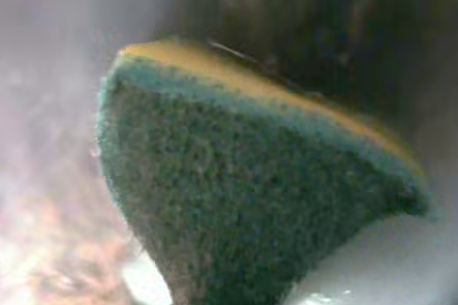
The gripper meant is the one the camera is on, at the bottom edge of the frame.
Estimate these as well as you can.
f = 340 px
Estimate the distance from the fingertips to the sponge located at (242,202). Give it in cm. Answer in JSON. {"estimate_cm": 3.8}
